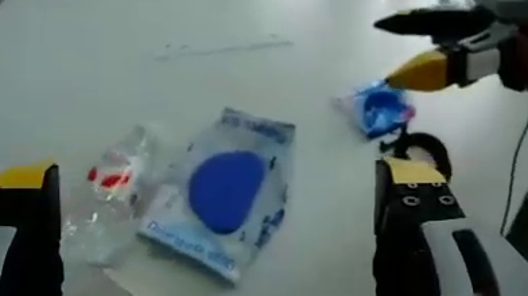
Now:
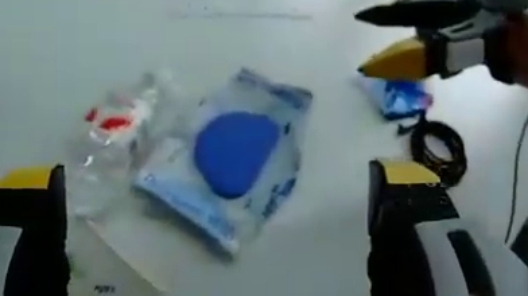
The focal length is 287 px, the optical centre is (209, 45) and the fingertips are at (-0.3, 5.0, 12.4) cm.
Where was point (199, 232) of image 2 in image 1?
[202, 267]
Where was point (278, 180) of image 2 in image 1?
[268, 212]
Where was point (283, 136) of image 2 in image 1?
[269, 170]
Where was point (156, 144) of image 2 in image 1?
[154, 193]
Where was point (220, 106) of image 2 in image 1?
[207, 149]
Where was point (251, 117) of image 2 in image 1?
[237, 156]
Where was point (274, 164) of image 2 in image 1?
[263, 198]
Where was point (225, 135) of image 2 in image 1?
[216, 176]
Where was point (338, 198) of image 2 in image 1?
[327, 223]
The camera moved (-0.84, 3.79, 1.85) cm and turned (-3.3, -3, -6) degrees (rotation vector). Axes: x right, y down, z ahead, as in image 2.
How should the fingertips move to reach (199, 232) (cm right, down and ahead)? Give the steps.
Same point in image 1: (202, 267)
Lens distortion: too large to triangulate
Depth by eye ≈ 20.5 cm
Right of the camera ≈ -0.9 cm
Down from the camera ≈ 15.8 cm
From the fingertips = (right, down, depth) - fingertips = (-0.9, 15.8, 20.5) - (-0.3, 5.0, 12.4) = (-0.6, 10.8, 8.1) cm
Would closing now pinch that exact spot? no
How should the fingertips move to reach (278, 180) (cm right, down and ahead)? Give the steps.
Same point in image 1: (268, 212)
Lens distortion: too large to triangulate
Depth by eye ≈ 24.9 cm
Right of the camera ≈ 6.6 cm
Down from the camera ≈ 13.1 cm
From the fingertips = (right, down, depth) - fingertips = (6.6, 13.1, 24.9) - (-0.3, 5.0, 12.4) = (6.9, 8.1, 12.5) cm
Would closing now pinch that exact spot? no
